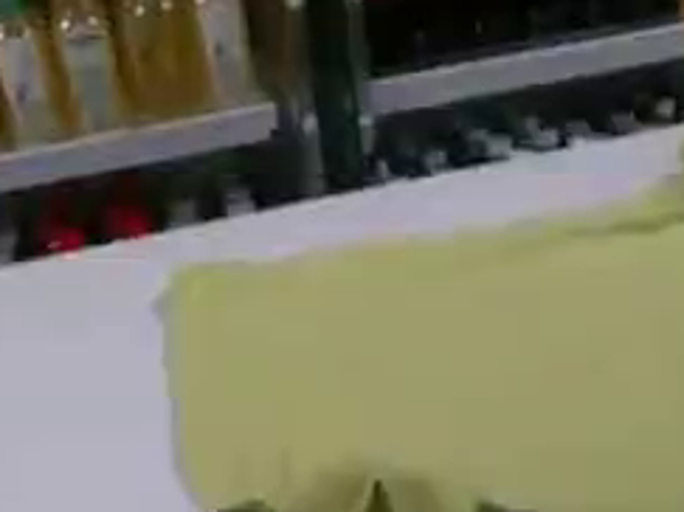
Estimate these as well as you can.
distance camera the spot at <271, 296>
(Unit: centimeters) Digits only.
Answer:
42.8
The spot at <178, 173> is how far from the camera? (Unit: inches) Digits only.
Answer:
46.9
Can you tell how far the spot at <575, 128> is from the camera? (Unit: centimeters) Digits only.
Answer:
126.9
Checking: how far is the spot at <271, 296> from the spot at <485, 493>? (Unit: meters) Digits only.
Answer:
0.166
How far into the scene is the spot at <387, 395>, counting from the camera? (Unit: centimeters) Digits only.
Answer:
35.4
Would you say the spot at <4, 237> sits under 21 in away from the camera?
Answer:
Nope
